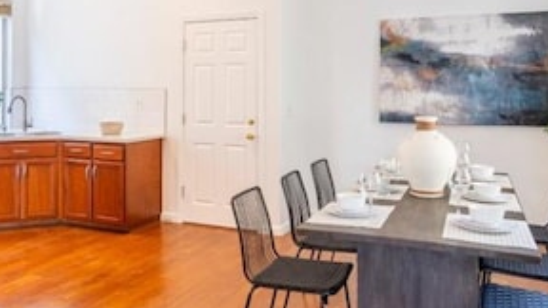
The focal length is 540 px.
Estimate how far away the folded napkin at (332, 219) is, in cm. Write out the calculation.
Opposite edges: (310, 215), (389, 216)
Real size ≈ 34.2 cm
Size in the image = √((389 − 310)² + (216 − 215)²) = 79 px
Distance from the camera = focal length × real size / size in the image = 540 × 34.2 / 79 = 233.8 cm
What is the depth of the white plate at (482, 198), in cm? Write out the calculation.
Opposite edges: (461, 197), (508, 197)
Real size ≈ 23.0 cm
Size in the image = 508 − 461 = 47 px
Distance from the camera = focal length × real size / size in the image = 540 × 23.0 / 47 = 264.3 cm
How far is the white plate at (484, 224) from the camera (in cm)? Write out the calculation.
Opposite edges: (453, 223), (508, 228)
Real size ≈ 22.5 cm
Size in the image = √((508 − 453)² + (228 − 223)²) = 55 px
Distance from the camera = focal length × real size / size in the image = 540 × 22.5 / 55 = 220.9 cm
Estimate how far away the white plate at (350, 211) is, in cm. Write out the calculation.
Opposite edges: (323, 210), (371, 211)
Real size ≈ 21.4 cm
Size in the image = √((371 − 323)² + (211 − 210)²) = 48 px
Distance from the camera = focal length × real size / size in the image = 540 × 21.4 / 48 = 240.8 cm
